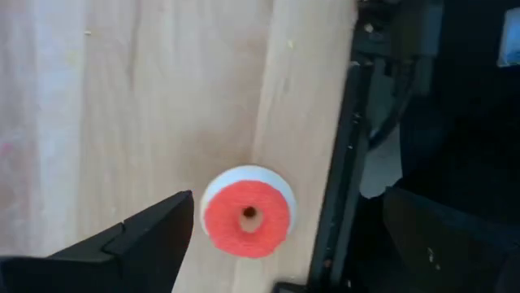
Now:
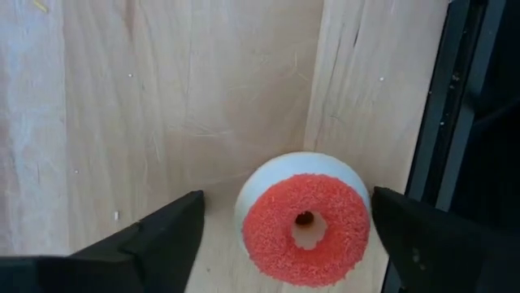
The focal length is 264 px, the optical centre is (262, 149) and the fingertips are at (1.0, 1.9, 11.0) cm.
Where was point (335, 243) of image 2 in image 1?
[267, 228]
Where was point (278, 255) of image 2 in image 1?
[228, 235]
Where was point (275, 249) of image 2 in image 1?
[226, 231]
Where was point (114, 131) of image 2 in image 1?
[116, 148]
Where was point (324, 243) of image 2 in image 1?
[260, 228]
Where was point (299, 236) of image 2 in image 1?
[245, 223]
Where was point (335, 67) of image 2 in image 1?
[274, 107]
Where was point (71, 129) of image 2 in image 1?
[84, 146]
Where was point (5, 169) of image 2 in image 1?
[30, 175]
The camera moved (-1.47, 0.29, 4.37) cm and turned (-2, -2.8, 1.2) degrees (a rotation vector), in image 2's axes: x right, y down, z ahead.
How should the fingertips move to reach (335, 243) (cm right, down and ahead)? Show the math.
In image 1: (267, 228)
Lens distortion: small
With the camera's turn undone = (267, 228) rotated by (2, 2.8, -1.2) degrees = (281, 218)
Disparity in x = 281 - 335 = -54 px
Pixels from centre = 281 - 262 = 19 px
Depth = (focal length · move right - pixels from centre · move ahead) / disparity = (264 · (-1.47) - 19 · 4.37) / (-54) = (-388.08 - 83.03) / (-54) = -471.11 / (-54) = 8.7 cm
Right of the camera = (x - centre x) · depth / focal length = (335 - 262) · 8.7 / 264 = 2.4 cm
Down from the camera = (y - centre y) · depth / focal length = (243 - 149) · 8.7 / 264 = 3.1 cm
From the fingertips = (right, down, depth) - fingertips = (2.4, 3.1, 8.7) - (1.0, 1.9, 11.0) = (1.4, 1.2, -2.3) cm
Would closing now pinch that exact spot? maybe
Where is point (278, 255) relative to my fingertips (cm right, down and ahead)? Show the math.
In image 1: (228, 235)
Lens distortion: small
With the camera's turn undone = (228, 235) rotated by (2, 2.8, -1.2) degrees = (243, 225)
Disparity in x = 243 - 278 = -35 px
Pixels from centre = 243 - 262 = -19 px
Depth = (focal length · move right - pixels from centre · move ahead) / disparity = (264 · (-1.47) - (-19) · 4.37) / (-35) = (-388.08 - (-83.03)) / (-35) = -305.05 / (-35) = 8.7 cm
Right of the camera = (x - centre x) · depth / focal length = (278 - 262) · 8.7 / 264 = 0.5 cm
Down from the camera = (y - centre y) · depth / focal length = (255 - 149) · 8.7 / 264 = 3.5 cm
From the fingertips = (right, down, depth) - fingertips = (0.5, 3.5, 8.7) - (1.0, 1.9, 11.0) = (-0.5, 1.6, -2.3) cm
Would closing now pinch that exact spot? maybe
